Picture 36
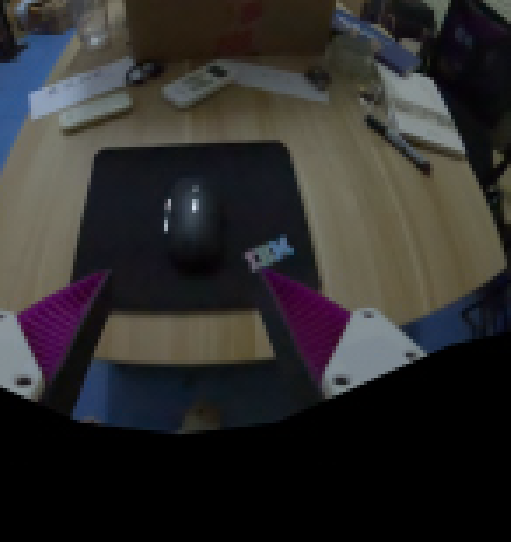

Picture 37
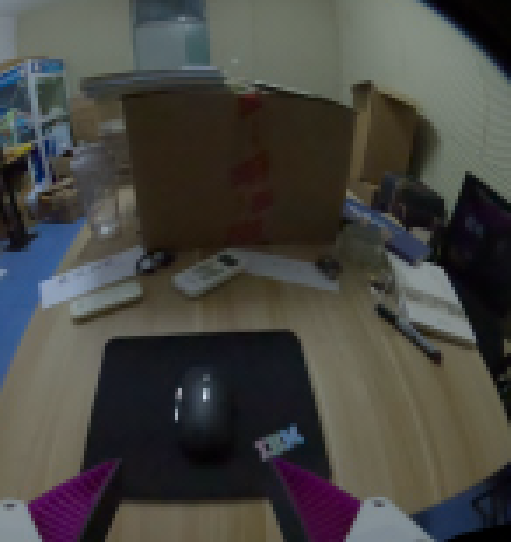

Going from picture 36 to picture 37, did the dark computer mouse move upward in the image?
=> no
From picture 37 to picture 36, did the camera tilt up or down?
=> down
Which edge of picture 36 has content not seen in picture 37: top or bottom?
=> bottom
